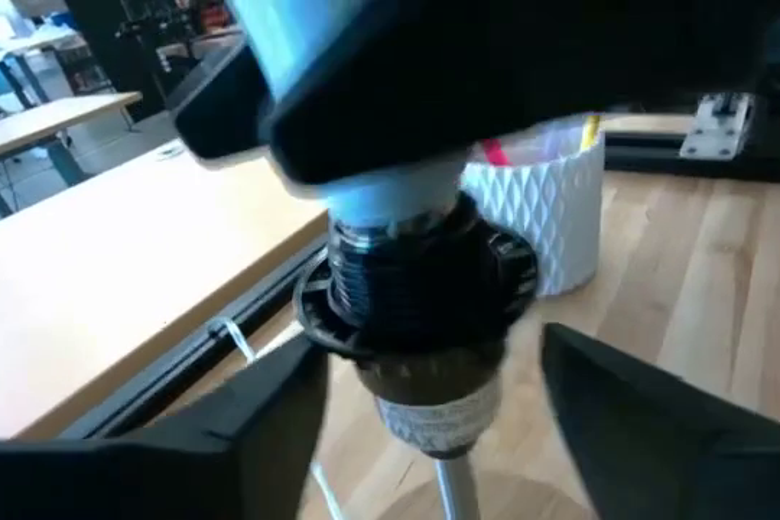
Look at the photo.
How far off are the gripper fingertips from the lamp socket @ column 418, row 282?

2.5 cm

